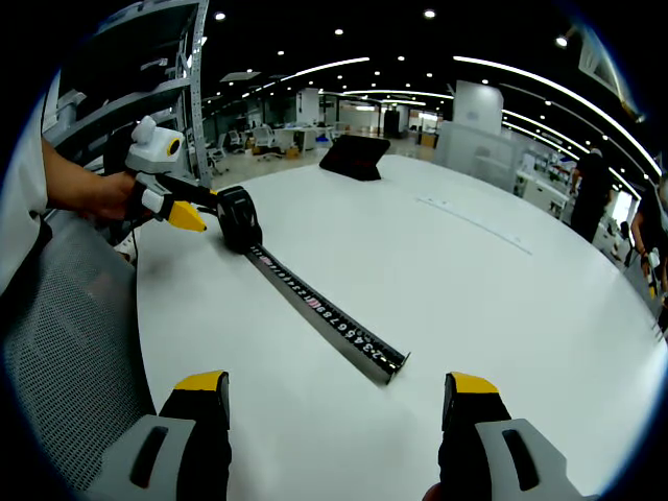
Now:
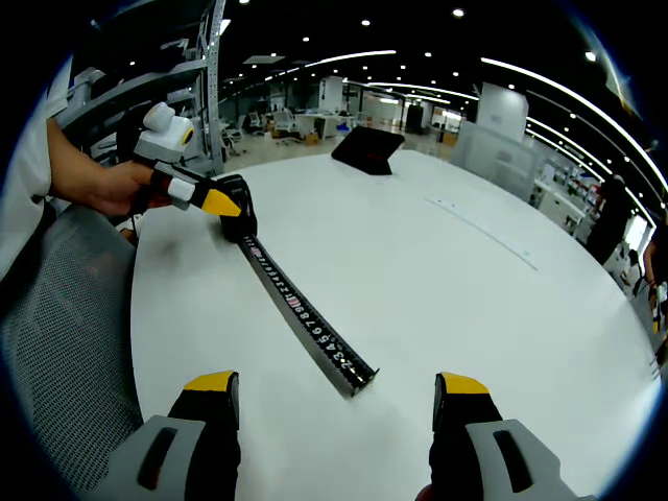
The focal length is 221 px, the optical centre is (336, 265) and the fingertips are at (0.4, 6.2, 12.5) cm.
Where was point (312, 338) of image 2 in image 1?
[340, 334]
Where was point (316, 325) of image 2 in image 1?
[341, 321]
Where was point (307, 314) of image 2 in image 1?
[329, 313]
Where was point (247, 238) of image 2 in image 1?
[254, 248]
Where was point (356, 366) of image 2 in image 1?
[386, 355]
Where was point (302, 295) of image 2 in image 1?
[320, 296]
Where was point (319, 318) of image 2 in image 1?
[342, 315]
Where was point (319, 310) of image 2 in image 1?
[340, 308]
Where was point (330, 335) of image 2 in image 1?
[356, 329]
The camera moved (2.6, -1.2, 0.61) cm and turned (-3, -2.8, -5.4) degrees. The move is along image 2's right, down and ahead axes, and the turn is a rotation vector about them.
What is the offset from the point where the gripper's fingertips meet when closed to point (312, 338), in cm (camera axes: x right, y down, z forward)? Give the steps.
In image 1: (340, 334)
Lens distortion: small
With the camera's turn undone = (340, 334) rotated by (3, 2.8, 5.4) degrees = (345, 322)
Parallax in x = 345 - 312 = 33 px
Pixels from centre = 345 - 336 = 9 px
Depth = (focal length * move right - pixels from centre * move ahead) / parallax = (221 * 2.6 - 9 * 0.61) / 33 = (574.6 - 5.49) / 33 = 569.11 / 33 = 17.2 cm
Right of the camera ~ -2.0 cm
Down from the camera ~ 6.0 cm
From the fingertips = (right, down, depth) - fingertips = (-2.0, 6.0, 17.2) - (0.4, 6.2, 12.5) = (-2.4, -0.2, 4.7) cm
Would the fingertips close on that exact spot? no
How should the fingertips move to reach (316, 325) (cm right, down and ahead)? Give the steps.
In image 1: (341, 321)
Lens distortion: small
With the camera's turn undone = (341, 321) rotated by (3, 2.8, 5.4) degrees = (347, 310)
Parallax in x = 347 - 316 = 31 px
Pixels from centre = 347 - 336 = 11 px
Depth = (focal length * move right - pixels from centre * move ahead) / parallax = (221 * 2.6 - 11 * 0.61) / 31 = (574.6 - 6.71) / 31 = 567.89 / 31 = 18.3 cm
Right of the camera = (x - centre x) * depth / focal length = (316 - 336) * 18.3 / 221 = -1.7 cm
Down from the camera = (y - centre y) * depth / focal length = (325 - 265) * 18.3 / 221 = 5.0 cm
From the fingertips = (right, down, depth) - fingertips = (-1.7, 5.0, 18.3) - (0.4, 6.2, 12.5) = (-2.1, -1.2, 5.8) cm
Would the fingertips close on that exact spot? no
